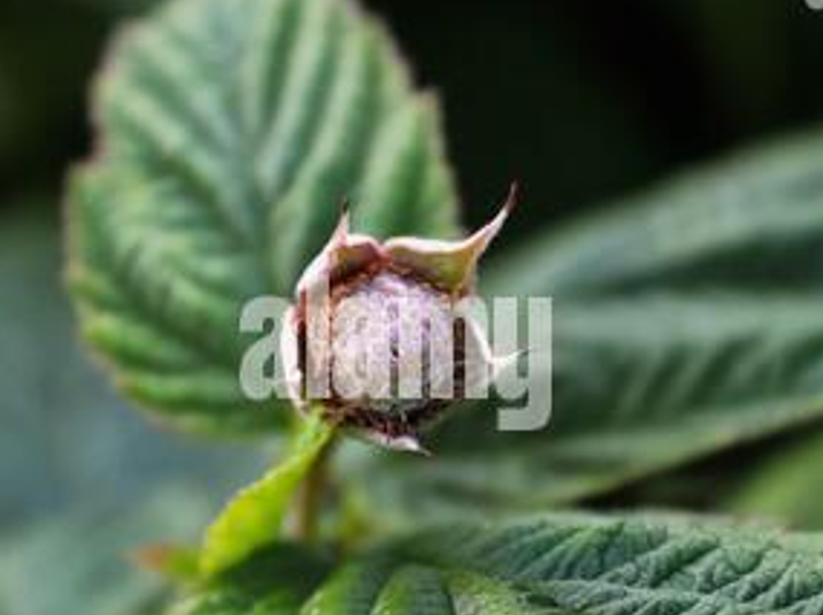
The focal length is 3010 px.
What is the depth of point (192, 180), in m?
0.194
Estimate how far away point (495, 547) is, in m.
0.171
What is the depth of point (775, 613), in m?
0.157
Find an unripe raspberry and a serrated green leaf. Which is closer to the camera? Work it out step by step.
Unripe raspberry: pixel (388, 333), depth ~ 15.8 cm
Serrated green leaf: pixel (238, 174), depth ~ 19.5 cm
Depths: 15.8 < 19.5
Answer: unripe raspberry
